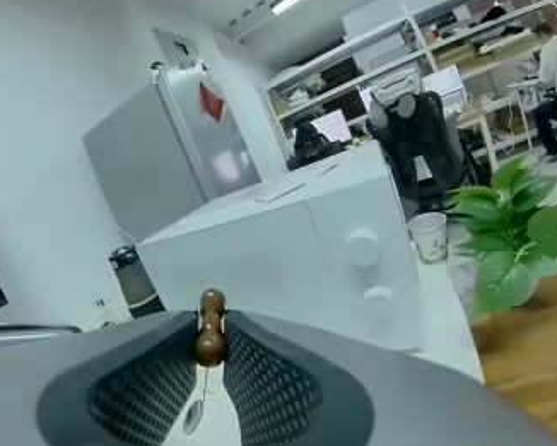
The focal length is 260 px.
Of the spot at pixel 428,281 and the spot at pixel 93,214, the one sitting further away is the spot at pixel 93,214.
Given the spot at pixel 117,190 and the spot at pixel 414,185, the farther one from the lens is the spot at pixel 414,185.
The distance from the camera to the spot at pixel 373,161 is 0.341 m.
